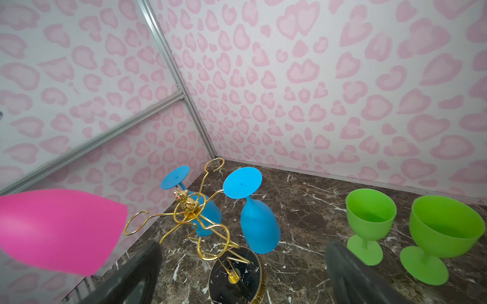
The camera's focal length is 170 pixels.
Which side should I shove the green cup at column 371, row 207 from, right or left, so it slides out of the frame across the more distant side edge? Right
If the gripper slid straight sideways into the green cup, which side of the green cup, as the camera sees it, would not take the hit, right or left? Right
